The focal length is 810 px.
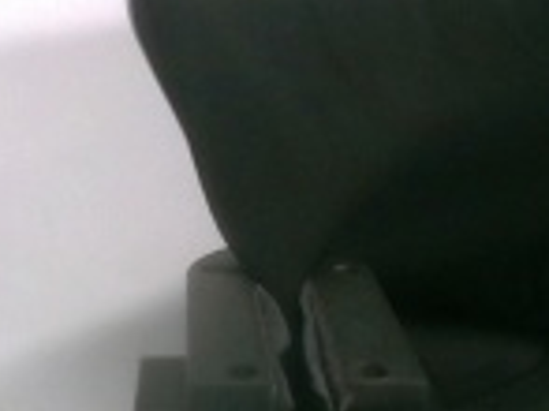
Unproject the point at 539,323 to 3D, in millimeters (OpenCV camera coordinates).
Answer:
(60, 27, 190)

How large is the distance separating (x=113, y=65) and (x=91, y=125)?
27 millimetres

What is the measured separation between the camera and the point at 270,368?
0.274 feet

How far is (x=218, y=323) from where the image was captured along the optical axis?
0.302 feet

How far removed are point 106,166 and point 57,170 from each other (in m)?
0.015

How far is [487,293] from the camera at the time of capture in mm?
181

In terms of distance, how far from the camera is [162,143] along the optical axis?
25.1 cm

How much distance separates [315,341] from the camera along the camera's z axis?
0.089 meters

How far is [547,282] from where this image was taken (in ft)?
0.614

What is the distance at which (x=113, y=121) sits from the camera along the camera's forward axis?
9.74 inches

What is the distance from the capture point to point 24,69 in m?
0.242

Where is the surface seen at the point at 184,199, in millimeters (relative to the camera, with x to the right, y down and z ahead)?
(-27, -1, 244)

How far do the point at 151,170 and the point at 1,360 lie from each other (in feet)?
0.254

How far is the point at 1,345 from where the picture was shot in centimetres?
19.3

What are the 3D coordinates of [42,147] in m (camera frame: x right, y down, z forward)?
(-0.067, -0.017, 0.230)
